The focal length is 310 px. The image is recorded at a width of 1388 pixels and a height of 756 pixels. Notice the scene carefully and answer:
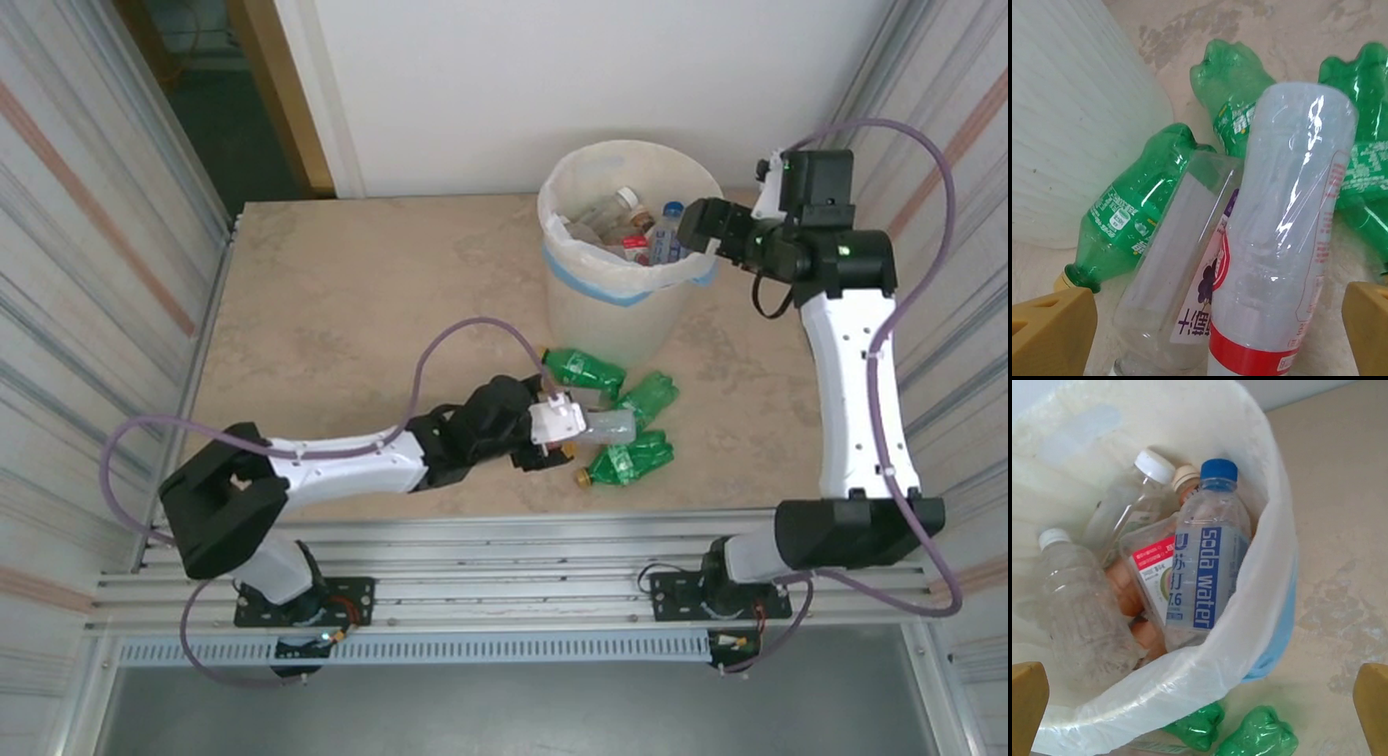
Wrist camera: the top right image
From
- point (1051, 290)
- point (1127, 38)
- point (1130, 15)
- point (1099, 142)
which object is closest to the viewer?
point (1099, 142)

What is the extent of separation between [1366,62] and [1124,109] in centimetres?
17.4

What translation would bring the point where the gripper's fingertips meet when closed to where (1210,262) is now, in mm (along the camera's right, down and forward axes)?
(1, 10, 85)

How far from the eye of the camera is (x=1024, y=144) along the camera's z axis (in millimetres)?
191

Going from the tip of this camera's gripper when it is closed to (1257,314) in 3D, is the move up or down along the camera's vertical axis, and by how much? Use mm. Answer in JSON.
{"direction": "down", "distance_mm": 26}

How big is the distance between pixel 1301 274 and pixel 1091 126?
6.65 inches

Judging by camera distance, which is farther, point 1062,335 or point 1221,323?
point 1221,323

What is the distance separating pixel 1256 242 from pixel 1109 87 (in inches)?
6.20

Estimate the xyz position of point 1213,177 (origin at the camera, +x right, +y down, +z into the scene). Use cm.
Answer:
(0.8, -0.7, 19.4)

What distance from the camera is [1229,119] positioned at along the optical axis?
0.211 meters

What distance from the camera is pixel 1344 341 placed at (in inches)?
6.73

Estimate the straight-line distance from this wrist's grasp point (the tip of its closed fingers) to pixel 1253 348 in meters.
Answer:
0.067

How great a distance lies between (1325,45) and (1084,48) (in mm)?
206

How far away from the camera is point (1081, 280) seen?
23.1cm

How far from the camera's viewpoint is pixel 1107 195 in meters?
0.225

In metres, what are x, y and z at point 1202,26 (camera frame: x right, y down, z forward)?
(0.004, -0.198, 0.371)

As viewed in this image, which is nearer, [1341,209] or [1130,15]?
[1341,209]

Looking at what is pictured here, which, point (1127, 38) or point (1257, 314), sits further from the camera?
point (1127, 38)

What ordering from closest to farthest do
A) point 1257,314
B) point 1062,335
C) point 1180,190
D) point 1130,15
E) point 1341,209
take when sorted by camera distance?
1. point 1062,335
2. point 1257,314
3. point 1341,209
4. point 1180,190
5. point 1130,15

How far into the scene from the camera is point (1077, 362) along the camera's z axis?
0.282 ft

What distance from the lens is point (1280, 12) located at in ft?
1.040

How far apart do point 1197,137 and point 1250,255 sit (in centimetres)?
16.8

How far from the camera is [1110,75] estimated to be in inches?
8.88

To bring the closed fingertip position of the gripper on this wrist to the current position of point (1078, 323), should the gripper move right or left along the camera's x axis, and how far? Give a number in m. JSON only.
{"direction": "left", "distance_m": 0.039}

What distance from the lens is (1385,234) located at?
0.518 feet

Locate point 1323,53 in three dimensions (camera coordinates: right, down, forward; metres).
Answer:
(0.111, -0.121, 0.267)

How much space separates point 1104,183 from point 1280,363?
0.582 feet
